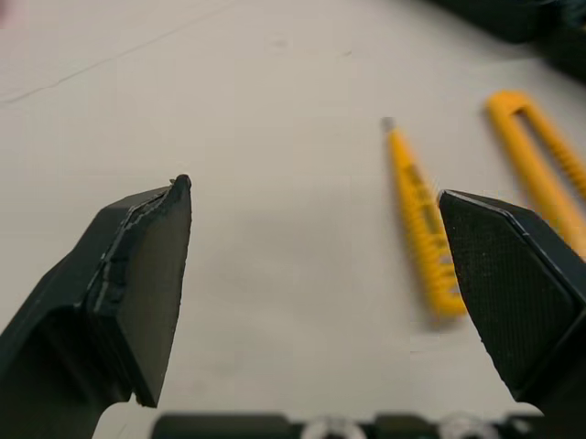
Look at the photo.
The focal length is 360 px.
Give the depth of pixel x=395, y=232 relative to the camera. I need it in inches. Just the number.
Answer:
7.0
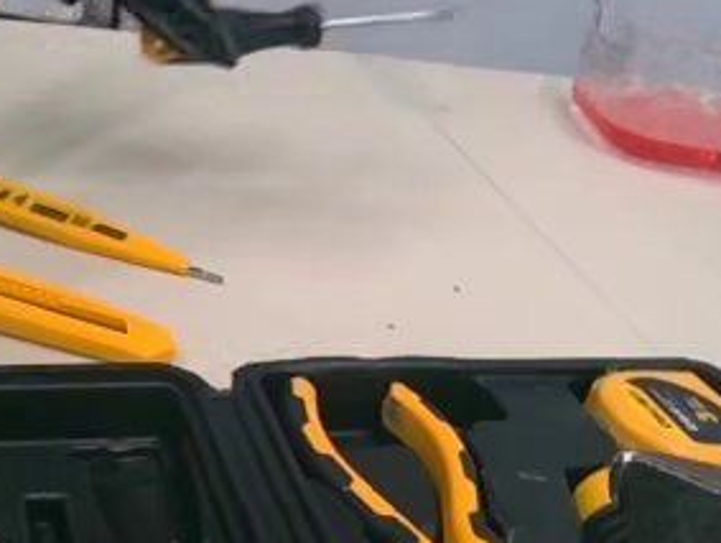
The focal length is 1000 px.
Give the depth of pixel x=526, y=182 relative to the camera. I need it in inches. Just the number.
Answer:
24.1
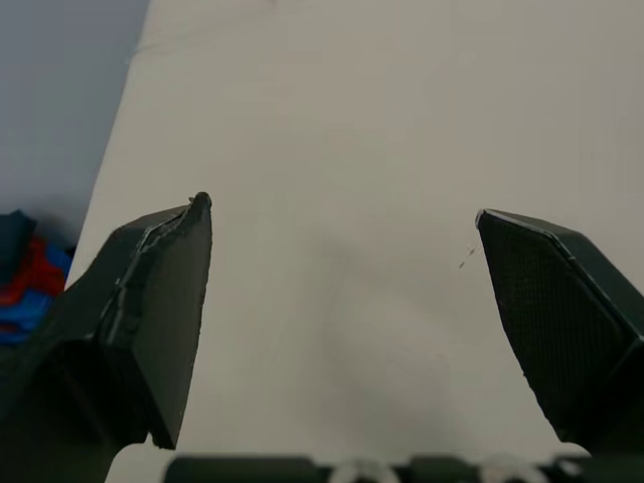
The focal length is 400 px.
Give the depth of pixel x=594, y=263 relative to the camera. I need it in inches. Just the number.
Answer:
2.6
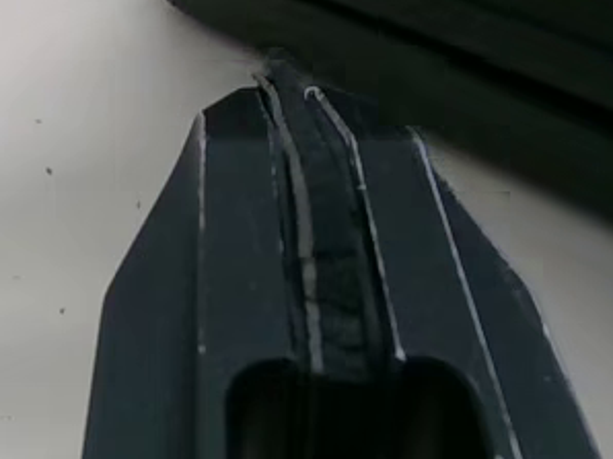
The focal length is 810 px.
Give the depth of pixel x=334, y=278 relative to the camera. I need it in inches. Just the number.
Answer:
2.5
